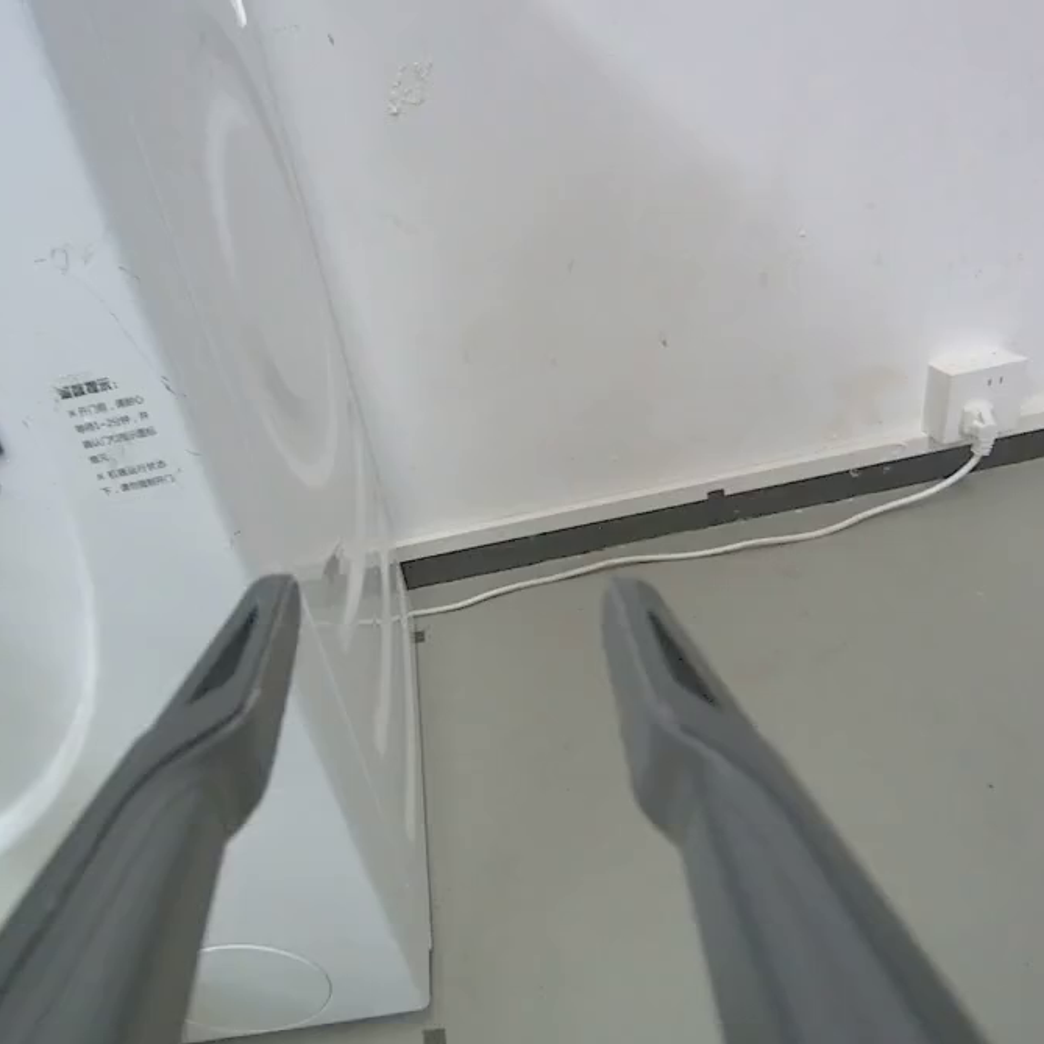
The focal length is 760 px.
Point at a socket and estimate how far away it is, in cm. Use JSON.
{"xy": [974, 389], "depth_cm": 83.9}
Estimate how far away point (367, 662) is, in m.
0.548
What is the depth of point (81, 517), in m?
0.307
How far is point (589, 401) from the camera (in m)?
0.861
